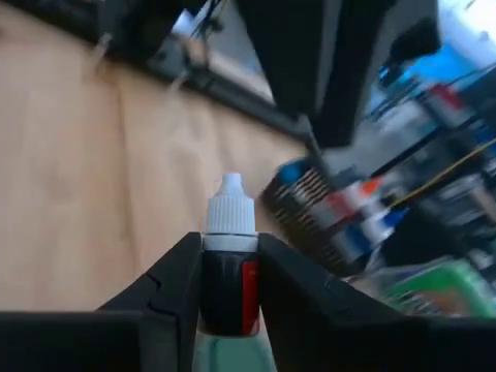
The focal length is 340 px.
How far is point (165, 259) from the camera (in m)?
0.083
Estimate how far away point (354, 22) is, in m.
0.131
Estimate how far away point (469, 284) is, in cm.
32.4
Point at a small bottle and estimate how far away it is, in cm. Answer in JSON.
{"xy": [229, 262], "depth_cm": 9.6}
